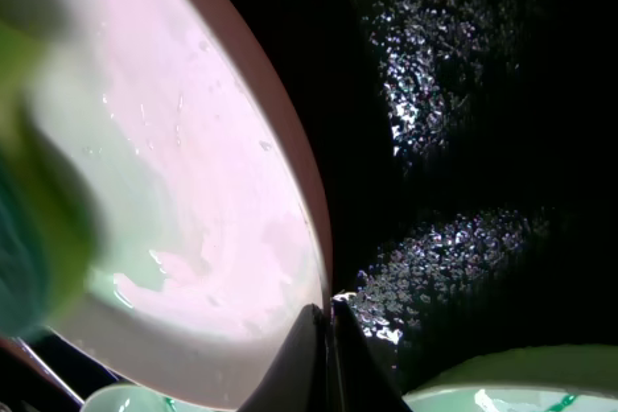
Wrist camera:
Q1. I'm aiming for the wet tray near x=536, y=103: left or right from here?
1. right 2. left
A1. 1. right

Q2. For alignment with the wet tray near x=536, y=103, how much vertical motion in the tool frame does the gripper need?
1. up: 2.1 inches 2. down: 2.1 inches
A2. 1. up: 2.1 inches

